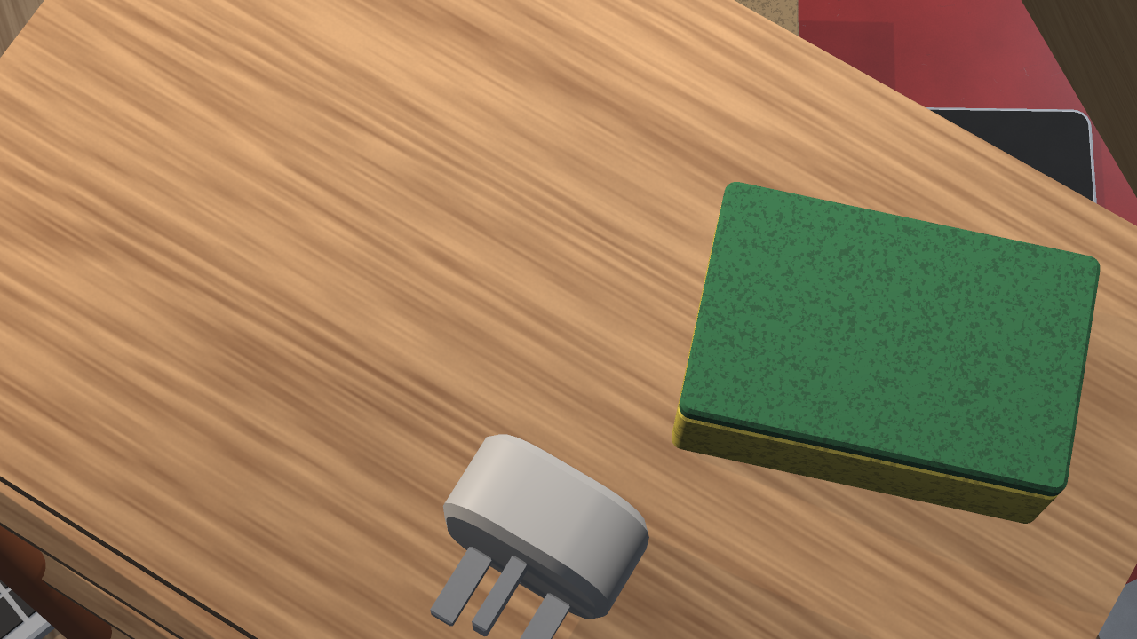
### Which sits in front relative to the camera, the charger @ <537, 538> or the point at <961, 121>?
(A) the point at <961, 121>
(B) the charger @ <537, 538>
(B) the charger @ <537, 538>

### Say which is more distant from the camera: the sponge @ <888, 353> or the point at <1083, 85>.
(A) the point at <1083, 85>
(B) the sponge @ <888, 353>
(A) the point at <1083, 85>

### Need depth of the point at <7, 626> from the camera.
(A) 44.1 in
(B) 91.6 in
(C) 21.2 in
(A) 44.1 in

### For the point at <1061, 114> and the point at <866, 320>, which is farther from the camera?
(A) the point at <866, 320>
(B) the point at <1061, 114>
(B) the point at <1061, 114>

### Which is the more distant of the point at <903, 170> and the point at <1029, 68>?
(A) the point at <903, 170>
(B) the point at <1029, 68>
(B) the point at <1029, 68>

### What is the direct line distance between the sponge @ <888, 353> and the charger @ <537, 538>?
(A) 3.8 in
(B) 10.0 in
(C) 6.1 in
(A) 3.8 in

